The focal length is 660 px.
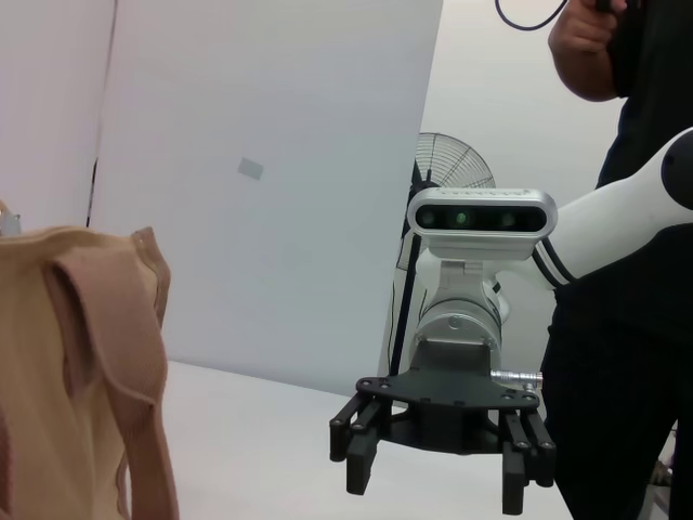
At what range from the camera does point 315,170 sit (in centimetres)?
89.8

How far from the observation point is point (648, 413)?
36.01 inches

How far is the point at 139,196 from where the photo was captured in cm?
89.7

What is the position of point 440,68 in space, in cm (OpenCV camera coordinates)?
(32.3, -62.3, 212.4)

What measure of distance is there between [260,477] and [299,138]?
18.21 inches

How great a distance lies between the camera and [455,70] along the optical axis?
2.127m

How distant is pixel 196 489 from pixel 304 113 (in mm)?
514

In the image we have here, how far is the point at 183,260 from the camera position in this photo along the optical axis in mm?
910

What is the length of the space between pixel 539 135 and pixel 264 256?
1520 mm

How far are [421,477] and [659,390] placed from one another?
421 millimetres

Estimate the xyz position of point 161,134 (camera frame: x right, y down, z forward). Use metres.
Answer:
(-0.237, -0.171, 0.886)

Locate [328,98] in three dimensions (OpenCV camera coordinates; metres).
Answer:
(-0.014, -0.221, 0.883)

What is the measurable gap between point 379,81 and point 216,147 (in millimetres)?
236

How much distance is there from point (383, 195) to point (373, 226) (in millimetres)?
46

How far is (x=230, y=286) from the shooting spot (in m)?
0.916

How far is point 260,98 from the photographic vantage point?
0.883 meters

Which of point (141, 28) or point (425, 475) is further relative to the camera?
point (141, 28)

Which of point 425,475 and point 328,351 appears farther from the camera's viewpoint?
point 328,351

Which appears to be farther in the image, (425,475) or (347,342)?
(347,342)

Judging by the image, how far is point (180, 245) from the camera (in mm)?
907

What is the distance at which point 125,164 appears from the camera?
89.0 centimetres
